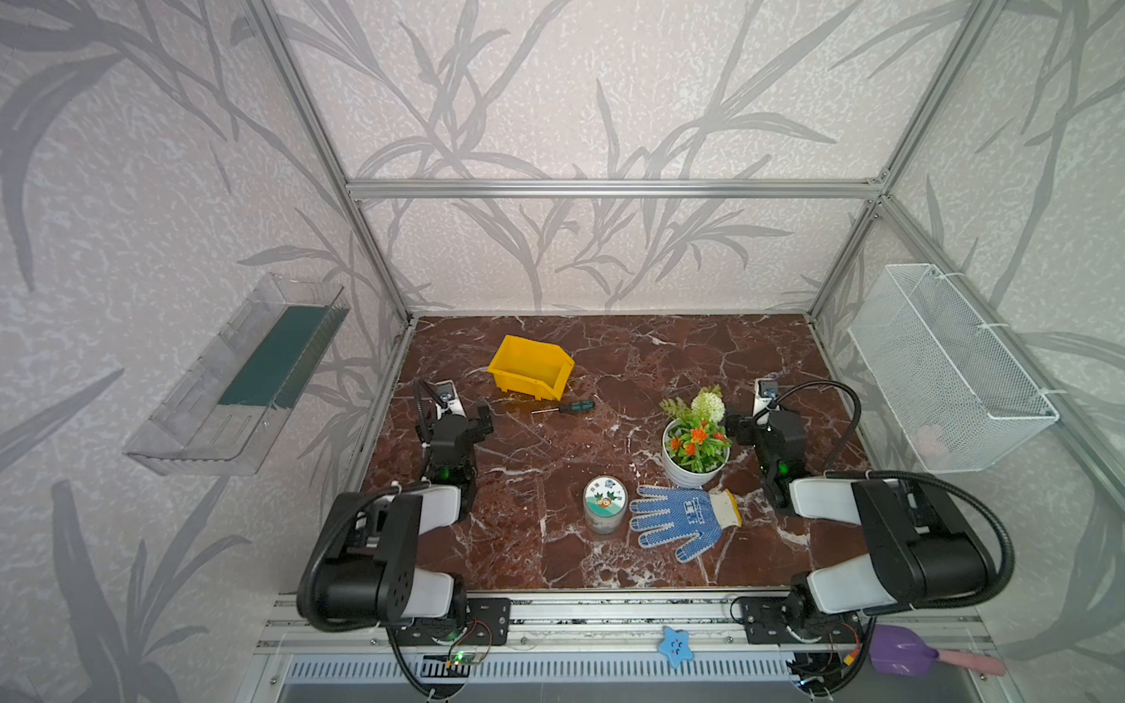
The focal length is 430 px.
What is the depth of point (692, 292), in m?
1.23
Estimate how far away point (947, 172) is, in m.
0.83
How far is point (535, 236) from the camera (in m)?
1.08
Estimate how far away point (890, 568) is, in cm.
46.3
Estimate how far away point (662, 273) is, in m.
1.18
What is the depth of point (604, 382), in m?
1.09
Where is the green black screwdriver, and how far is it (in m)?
(578, 406), 1.019 m
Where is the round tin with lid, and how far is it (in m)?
(605, 497), 0.811 m
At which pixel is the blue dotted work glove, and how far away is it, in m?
(675, 515), 0.874 m
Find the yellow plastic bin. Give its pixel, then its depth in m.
(519, 365), 1.092 m
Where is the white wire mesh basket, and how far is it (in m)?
(971, 405), 0.627 m
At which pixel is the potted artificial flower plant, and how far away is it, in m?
(696, 449), 0.775 m
